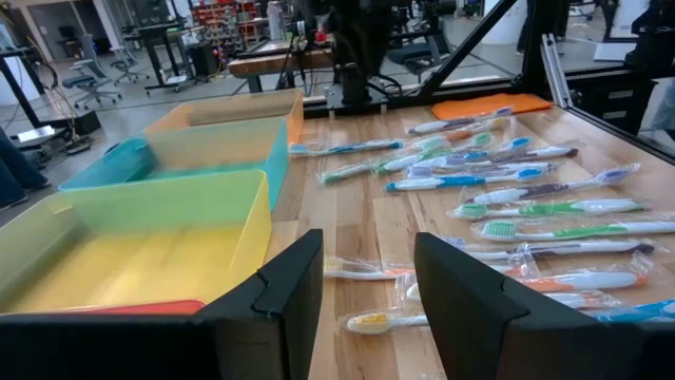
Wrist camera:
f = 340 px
the yellow tray at (141, 242) left-right relation to gripper:
Left
fingertip-to-toothbrush at (594, 206) distance:
37.8cm
TCP to the yellow tray at (141, 242) along tool axis:
27.2cm
